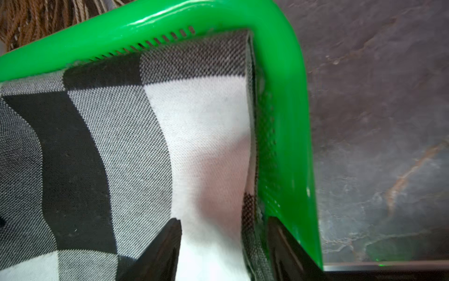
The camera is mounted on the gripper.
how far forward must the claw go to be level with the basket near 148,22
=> Something like 6.7cm.
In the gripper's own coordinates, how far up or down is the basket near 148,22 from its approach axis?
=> Go 10.6cm up.
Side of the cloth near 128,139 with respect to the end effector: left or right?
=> Hmm, left.
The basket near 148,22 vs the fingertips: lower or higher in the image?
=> In the image, the basket near 148,22 appears higher than the fingertips.
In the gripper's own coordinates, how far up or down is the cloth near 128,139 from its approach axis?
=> It's 2.7cm up in the gripper's frame.
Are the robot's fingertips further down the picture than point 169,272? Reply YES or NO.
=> NO.
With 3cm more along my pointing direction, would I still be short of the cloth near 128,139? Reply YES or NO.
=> YES
